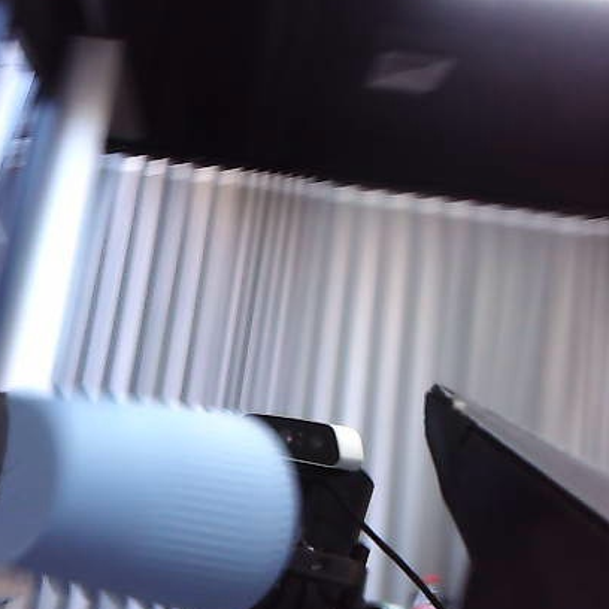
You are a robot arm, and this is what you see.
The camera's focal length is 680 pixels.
[INFO] the pale cup seen at (x=148, y=505) offset above or below gripper aim (wrist camera) (centimeters; use signs: + is down): 6.1
[INFO] fingers to the pale cup seen at (x=148, y=505) forward along the gripper's axis (centimeters): 4.7
[INFO] the pale cup seen at (x=148, y=505) sideways correction (centimeters; use signs: + is right): -2.0
